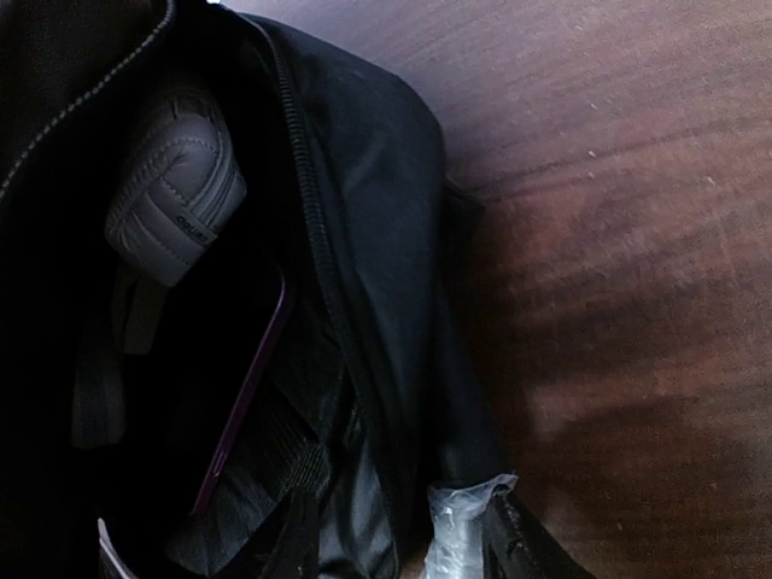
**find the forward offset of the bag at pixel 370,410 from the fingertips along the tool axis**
6 mm

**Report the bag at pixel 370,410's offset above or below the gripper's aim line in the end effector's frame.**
up: 27 mm

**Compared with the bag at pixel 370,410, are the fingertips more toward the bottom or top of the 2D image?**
bottom

